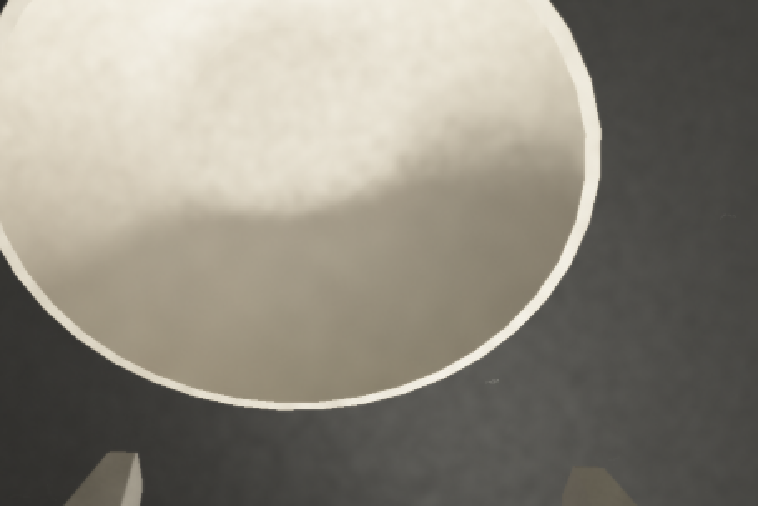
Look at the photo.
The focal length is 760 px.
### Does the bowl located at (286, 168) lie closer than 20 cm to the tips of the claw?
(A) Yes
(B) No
A

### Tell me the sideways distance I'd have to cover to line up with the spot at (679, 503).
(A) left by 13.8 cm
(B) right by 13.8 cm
B

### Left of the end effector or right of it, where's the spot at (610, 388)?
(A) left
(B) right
B

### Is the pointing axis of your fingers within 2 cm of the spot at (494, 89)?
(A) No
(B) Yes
A

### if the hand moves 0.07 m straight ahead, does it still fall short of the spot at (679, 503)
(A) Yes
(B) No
A

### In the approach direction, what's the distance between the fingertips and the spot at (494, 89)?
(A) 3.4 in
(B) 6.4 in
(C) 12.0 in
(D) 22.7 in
A

